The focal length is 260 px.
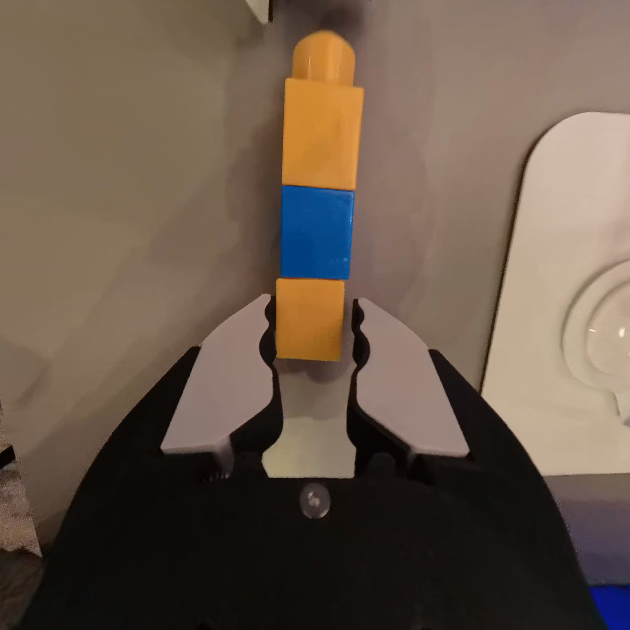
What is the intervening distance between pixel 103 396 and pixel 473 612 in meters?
0.19

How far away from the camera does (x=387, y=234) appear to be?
14.8 cm

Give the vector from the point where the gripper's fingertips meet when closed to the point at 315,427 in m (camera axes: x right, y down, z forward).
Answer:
(0.000, 0.081, 0.029)

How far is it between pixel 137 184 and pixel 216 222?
0.135ft

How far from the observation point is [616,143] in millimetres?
141

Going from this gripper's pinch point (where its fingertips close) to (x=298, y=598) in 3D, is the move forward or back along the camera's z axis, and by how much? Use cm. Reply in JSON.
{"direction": "back", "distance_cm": 10.6}

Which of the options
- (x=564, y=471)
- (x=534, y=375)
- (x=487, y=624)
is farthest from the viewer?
(x=564, y=471)

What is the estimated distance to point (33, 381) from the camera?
15.4cm

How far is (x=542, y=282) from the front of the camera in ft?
0.52

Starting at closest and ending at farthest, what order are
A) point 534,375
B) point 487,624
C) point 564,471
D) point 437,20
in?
point 487,624 → point 437,20 → point 534,375 → point 564,471

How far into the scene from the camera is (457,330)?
6.48 inches

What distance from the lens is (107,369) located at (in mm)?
155

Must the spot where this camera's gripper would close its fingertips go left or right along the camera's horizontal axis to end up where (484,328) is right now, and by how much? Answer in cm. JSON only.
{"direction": "right", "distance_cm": 10.6}

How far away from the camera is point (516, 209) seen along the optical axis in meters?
0.15

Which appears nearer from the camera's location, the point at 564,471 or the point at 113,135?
the point at 113,135

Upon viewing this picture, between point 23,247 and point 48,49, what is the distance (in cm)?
9.1

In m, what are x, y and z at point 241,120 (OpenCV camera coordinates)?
(-0.036, -0.096, 0.130)

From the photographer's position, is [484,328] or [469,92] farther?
[484,328]

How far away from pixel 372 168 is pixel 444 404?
122 mm

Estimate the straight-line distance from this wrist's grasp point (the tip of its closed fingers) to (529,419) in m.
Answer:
0.17

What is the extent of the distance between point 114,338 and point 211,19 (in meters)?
0.17

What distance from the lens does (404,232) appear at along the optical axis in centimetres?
14.8

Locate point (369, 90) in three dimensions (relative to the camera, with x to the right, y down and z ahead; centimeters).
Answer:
(2.7, -11.1, 13.1)

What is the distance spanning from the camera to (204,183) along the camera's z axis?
13.6 cm

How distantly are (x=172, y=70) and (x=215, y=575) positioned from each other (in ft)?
0.60

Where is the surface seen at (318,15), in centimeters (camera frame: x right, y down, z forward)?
(0.1, -13.9, 12.2)
